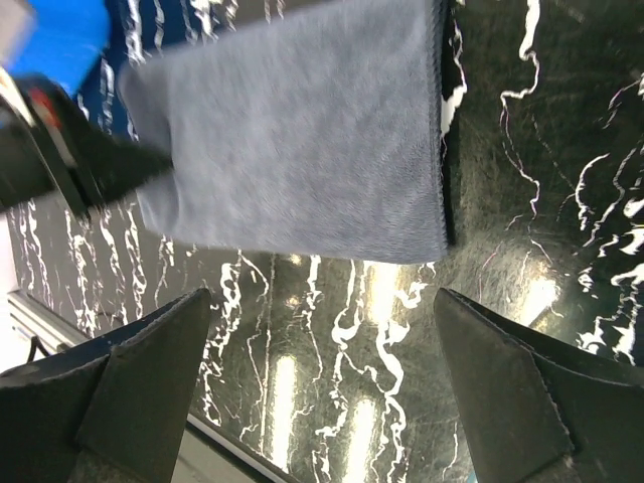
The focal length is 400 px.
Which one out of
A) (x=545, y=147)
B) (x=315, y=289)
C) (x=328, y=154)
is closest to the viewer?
(x=545, y=147)

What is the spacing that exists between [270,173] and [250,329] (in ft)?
0.507

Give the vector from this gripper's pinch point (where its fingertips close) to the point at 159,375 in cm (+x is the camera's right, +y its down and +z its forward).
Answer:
(-4.2, 1.5, -4.5)

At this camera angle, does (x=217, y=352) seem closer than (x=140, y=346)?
No

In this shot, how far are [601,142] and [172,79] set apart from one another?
341 mm

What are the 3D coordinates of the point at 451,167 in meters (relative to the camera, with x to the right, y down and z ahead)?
(0.078, -0.049, 0.244)

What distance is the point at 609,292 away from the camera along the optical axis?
0.211 metres

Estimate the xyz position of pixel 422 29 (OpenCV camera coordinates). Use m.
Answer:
(0.058, -0.130, 0.235)

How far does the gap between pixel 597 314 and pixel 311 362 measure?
217 millimetres

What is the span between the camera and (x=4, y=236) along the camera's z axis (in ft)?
2.264

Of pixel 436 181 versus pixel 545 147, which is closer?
pixel 545 147

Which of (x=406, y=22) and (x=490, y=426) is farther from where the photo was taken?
(x=406, y=22)

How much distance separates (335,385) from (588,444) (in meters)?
0.287

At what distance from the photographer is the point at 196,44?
0.339 meters

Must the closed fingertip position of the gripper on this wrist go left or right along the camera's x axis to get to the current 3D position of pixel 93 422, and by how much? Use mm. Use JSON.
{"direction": "left", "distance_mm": 43}

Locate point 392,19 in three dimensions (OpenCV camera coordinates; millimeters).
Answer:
(42, -141, 244)

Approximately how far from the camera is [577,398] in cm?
6.6

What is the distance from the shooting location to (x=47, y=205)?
56.9 cm

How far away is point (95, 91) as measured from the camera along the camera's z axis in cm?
43.9

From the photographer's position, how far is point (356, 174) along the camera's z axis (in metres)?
0.280

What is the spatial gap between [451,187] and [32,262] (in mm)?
692

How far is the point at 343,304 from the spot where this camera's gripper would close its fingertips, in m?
0.166

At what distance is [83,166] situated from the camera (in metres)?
0.287

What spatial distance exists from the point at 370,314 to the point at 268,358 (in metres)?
0.129

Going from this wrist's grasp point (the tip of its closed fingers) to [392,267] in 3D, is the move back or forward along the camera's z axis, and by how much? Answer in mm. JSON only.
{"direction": "forward", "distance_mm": 133}

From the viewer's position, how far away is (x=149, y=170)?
346 mm

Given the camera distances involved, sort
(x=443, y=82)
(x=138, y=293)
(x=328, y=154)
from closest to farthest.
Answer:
(x=443, y=82)
(x=328, y=154)
(x=138, y=293)
